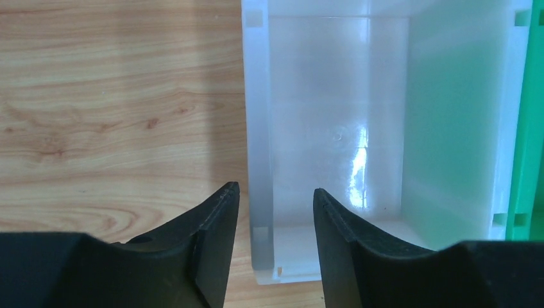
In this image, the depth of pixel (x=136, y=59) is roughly 17.9 cm.
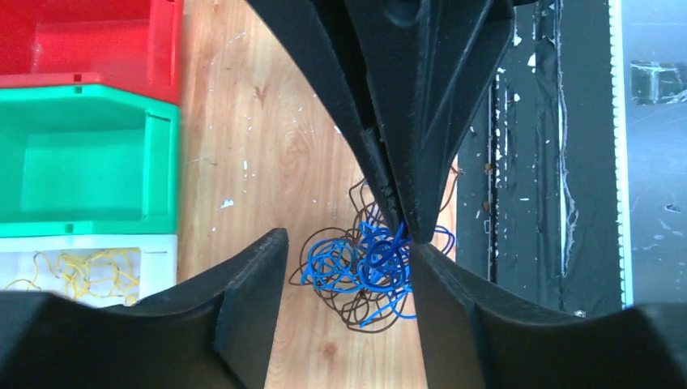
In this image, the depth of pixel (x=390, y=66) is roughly 7.8 cm.
